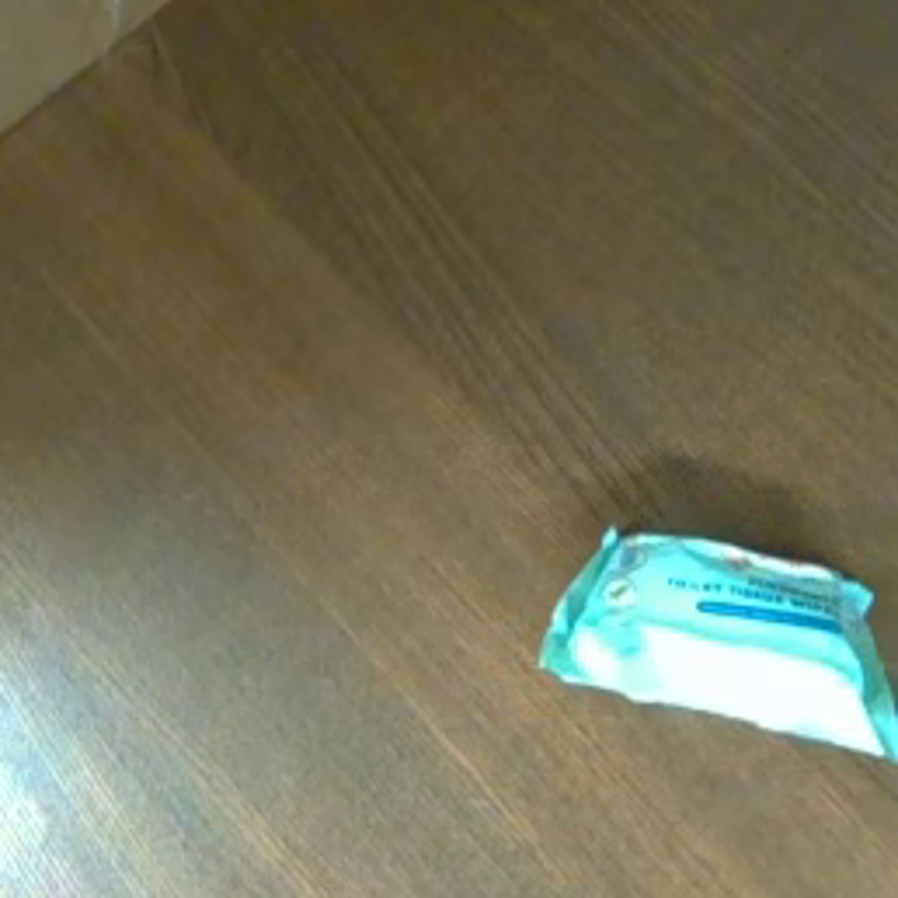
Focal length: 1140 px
The overall length of the teal wipes packet works out to 4.4 in.
The real-world width of the teal wipes packet is close to 2.3 in.
The photo places the teal wipes packet at a depth of 15.3 in.
